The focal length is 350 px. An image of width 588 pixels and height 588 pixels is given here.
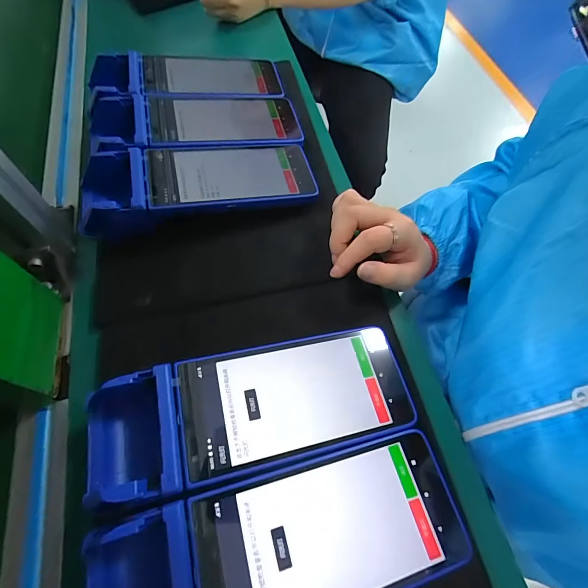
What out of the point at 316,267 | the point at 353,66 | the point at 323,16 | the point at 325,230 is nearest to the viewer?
the point at 316,267

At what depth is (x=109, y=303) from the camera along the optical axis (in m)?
0.305

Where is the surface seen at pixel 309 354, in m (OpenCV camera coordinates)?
(0.012, 0.046, 0.264)

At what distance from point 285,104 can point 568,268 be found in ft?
1.102

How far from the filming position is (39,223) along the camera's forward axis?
0.967 ft

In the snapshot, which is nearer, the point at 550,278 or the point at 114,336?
the point at 550,278

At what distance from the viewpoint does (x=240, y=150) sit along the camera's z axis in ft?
1.195

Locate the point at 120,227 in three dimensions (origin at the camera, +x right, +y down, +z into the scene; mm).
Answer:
(-152, -59, 308)

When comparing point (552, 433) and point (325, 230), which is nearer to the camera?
point (552, 433)

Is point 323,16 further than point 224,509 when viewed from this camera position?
Yes

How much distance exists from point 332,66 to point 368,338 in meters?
0.764

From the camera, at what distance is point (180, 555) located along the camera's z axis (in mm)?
192

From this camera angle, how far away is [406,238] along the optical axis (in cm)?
28.9

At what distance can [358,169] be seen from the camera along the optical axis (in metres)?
0.796

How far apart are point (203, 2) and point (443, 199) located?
0.450 m

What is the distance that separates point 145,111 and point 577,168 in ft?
1.240

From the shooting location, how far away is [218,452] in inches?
8.70

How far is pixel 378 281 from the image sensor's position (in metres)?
0.280

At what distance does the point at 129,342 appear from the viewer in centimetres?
30.0

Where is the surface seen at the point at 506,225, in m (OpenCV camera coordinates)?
(0.160, -0.052, 0.265)

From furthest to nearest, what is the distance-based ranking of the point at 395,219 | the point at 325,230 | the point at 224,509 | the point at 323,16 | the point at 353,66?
the point at 353,66 → the point at 323,16 → the point at 325,230 → the point at 395,219 → the point at 224,509

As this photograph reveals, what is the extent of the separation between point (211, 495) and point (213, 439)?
0.031 meters

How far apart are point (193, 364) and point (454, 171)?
9.195 feet
